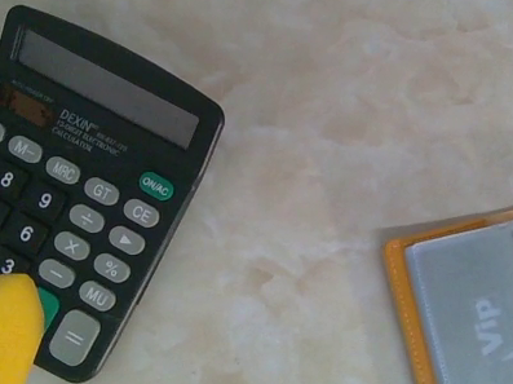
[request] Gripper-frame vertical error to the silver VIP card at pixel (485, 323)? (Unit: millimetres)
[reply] down: 123 millimetres
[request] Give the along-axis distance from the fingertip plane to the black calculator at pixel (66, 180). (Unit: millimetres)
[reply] 130 millimetres
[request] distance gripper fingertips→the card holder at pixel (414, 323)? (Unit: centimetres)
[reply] 17.3 centimetres
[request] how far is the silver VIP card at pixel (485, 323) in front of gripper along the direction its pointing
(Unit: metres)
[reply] 0.106 metres
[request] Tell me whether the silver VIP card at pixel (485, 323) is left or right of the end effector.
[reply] right
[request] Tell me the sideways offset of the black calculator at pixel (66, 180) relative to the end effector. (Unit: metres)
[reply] left: 0.106 metres
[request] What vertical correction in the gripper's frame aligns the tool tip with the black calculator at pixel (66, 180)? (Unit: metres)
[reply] down: 0.058 metres
